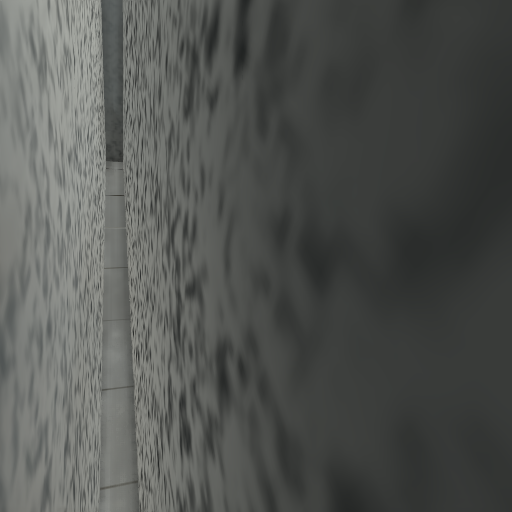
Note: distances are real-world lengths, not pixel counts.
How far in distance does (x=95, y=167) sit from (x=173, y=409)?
90.3 cm

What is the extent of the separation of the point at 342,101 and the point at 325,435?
8.1 cm

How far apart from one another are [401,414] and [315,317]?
35 millimetres

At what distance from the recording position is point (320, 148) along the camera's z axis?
0.322 feet

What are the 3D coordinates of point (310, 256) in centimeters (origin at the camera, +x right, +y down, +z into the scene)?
(1.5, 0.0, 10.4)

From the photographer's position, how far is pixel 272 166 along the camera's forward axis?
12.8 cm

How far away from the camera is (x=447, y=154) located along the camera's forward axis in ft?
0.199

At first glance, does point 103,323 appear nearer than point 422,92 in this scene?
No

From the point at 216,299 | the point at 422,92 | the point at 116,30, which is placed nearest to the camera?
the point at 422,92

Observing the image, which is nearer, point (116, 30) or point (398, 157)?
point (398, 157)

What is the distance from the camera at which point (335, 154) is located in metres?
0.091

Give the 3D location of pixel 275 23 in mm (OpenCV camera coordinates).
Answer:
(6, -74, 124)

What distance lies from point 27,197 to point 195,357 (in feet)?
0.480

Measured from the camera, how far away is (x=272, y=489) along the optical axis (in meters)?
0.132

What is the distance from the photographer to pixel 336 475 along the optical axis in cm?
9.3

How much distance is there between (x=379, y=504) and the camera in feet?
0.255

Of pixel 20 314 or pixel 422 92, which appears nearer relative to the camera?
pixel 422 92

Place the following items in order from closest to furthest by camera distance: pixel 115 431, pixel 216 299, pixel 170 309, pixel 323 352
pixel 323 352 < pixel 216 299 < pixel 170 309 < pixel 115 431

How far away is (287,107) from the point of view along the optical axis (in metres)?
0.116

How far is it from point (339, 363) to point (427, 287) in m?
0.034

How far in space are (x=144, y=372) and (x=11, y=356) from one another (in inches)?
23.54

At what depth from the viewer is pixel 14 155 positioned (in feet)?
0.691

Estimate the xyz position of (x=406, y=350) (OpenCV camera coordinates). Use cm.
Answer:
(2.7, 1.7, 7.0)
